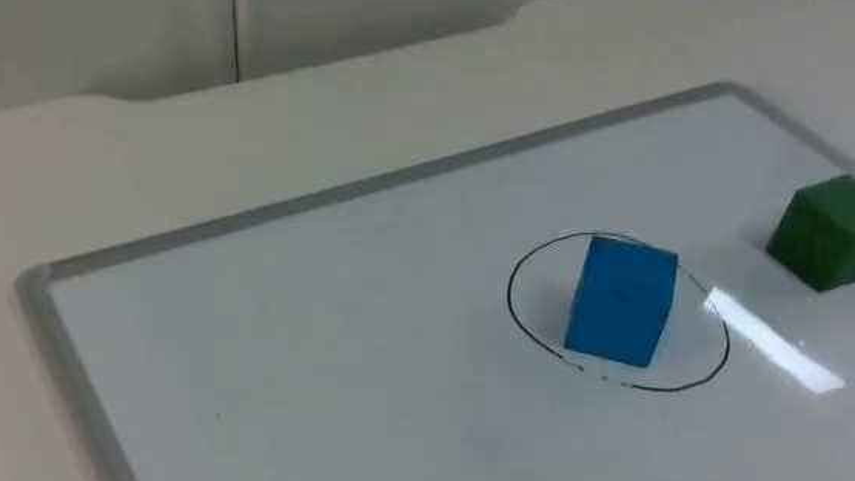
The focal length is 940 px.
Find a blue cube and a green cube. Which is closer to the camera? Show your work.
Blue cube: at (624, 295), depth ≈ 51.4 cm
Green cube: at (812, 244), depth ≈ 59.4 cm
Comparison: 51.4 < 59.4
Closer to the camera: blue cube
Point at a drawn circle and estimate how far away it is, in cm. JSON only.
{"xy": [695, 344], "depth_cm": 56.5}
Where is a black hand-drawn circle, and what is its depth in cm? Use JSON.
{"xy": [580, 367], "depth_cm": 54.6}
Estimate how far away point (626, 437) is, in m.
0.512
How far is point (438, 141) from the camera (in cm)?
70.7
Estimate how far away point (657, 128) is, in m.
0.729
